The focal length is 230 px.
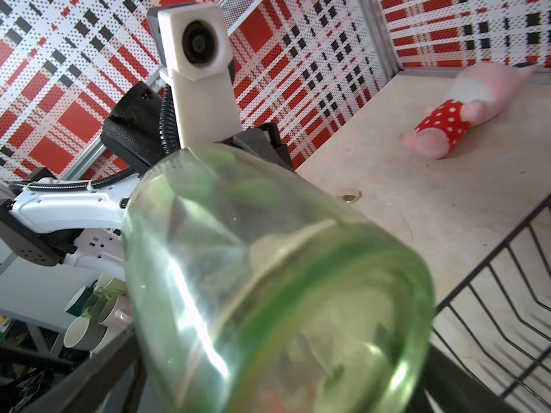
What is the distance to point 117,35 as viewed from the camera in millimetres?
503

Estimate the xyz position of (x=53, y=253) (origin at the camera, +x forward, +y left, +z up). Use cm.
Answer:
(33.9, 33.8, -6.8)

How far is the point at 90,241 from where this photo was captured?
0.37 meters

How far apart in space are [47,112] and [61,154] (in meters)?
0.10

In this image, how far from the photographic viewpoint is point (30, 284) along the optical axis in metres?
0.72

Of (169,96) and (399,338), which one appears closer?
(399,338)

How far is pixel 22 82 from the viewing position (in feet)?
1.59

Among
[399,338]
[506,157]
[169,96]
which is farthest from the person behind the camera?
[506,157]

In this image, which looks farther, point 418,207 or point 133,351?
point 418,207

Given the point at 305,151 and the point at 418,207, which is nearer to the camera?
the point at 418,207

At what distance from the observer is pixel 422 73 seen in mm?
646

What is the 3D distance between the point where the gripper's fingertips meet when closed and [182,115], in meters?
0.13

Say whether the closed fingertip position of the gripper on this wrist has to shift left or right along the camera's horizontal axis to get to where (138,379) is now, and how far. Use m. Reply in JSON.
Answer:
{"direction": "left", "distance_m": 0.041}

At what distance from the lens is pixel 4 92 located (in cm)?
48.3

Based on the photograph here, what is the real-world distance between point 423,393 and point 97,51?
0.73m

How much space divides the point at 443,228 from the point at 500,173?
11.9cm

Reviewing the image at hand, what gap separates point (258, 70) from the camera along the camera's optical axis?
0.64 m

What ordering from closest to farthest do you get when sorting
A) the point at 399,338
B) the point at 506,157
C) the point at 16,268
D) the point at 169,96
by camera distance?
the point at 399,338
the point at 169,96
the point at 506,157
the point at 16,268

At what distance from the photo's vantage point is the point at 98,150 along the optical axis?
0.57 meters

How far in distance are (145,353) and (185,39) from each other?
0.463ft

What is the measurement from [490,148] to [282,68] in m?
0.51

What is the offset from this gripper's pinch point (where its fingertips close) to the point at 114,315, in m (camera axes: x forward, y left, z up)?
(0.569, 0.469, -0.251)

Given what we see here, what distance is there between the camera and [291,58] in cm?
65.1

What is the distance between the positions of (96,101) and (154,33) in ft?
1.84

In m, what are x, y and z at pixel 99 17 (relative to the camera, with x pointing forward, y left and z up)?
(0.480, 0.386, 0.388)

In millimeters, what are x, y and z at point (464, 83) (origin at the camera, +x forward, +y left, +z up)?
(417, -329, 202)

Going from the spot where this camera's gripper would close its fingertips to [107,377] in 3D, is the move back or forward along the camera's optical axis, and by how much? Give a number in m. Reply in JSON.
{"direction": "back", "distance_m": 0.033}
